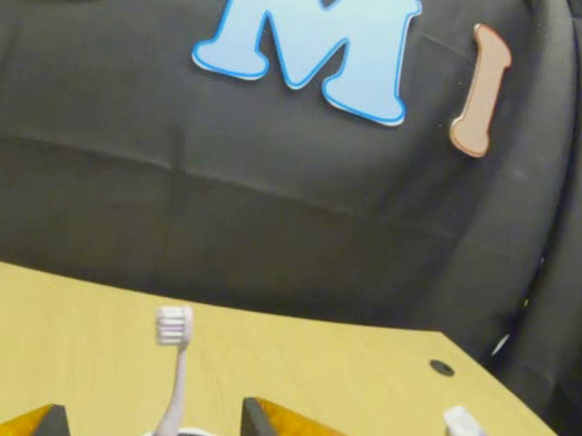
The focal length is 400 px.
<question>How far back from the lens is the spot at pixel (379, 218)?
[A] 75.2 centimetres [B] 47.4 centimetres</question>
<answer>[A]</answer>
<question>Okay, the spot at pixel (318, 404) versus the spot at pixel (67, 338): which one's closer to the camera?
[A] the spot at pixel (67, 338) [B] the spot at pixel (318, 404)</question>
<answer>[A]</answer>
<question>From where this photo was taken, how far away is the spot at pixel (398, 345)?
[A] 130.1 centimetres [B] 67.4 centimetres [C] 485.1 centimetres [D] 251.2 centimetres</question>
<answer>[B]</answer>
